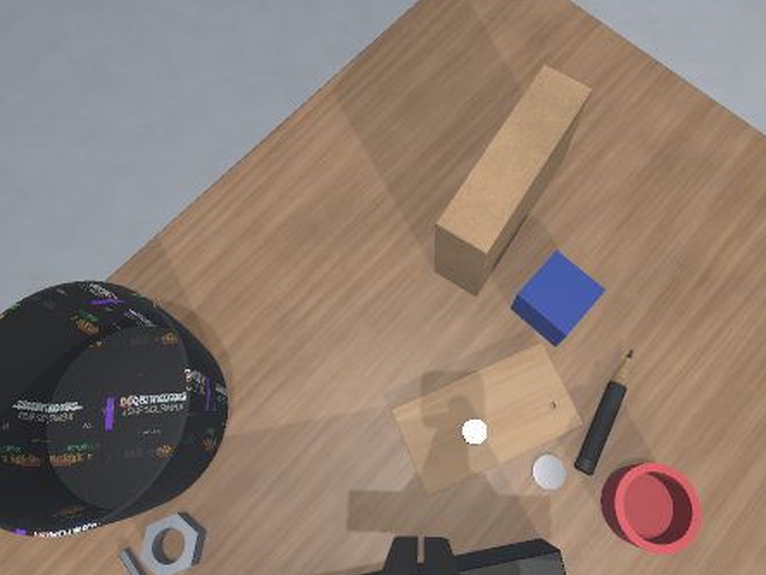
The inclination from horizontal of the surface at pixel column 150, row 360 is 0°.
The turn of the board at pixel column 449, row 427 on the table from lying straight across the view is 23°.
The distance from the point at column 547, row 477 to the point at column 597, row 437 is 4 centimeters.
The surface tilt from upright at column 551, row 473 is 90°.
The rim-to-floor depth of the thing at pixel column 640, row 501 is 3 centimeters.
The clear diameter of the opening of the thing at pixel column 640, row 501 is 4 centimeters.
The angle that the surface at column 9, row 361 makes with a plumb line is 4°.
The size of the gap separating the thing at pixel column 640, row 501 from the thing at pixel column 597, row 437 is 1 centimeter.
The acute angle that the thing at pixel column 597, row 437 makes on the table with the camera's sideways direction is 62°.
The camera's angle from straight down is 16°.
